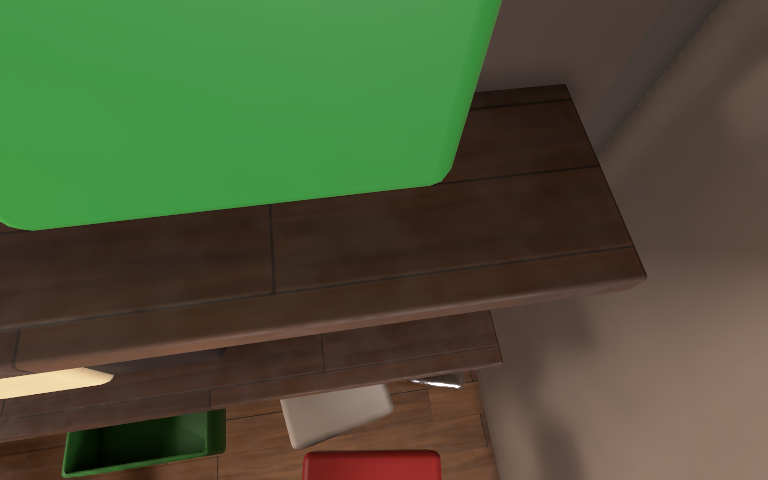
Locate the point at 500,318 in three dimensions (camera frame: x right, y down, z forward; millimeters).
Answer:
(371, 250, 1385)

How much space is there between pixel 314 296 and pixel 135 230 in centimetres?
15.9

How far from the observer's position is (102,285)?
335mm

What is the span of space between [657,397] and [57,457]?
193.9 cm

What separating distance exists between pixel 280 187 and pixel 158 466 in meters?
1.772

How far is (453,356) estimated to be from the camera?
0.734 metres

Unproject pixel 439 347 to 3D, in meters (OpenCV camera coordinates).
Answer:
(0.094, 0.183, 0.740)

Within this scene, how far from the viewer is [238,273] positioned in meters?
0.342

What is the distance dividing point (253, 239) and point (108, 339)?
0.125 meters

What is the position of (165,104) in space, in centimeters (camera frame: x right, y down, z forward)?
(-8.8, -5.4, 17.4)

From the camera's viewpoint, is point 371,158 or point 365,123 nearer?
point 365,123

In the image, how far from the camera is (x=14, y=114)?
0.168 m

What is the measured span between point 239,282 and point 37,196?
147 millimetres

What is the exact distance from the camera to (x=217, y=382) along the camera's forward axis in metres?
0.705

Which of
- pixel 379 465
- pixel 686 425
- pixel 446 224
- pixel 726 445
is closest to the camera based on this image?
pixel 446 224

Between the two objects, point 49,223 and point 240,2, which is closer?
point 240,2

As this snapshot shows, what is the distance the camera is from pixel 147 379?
2.309 ft

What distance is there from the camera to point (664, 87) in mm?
599

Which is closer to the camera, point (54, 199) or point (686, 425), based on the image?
point (54, 199)

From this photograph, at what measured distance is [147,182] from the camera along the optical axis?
0.219 meters

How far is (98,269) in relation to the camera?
34.0 centimetres

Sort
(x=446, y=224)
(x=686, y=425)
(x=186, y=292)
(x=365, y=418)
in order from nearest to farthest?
(x=186, y=292), (x=446, y=224), (x=686, y=425), (x=365, y=418)

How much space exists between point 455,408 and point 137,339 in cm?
157.5
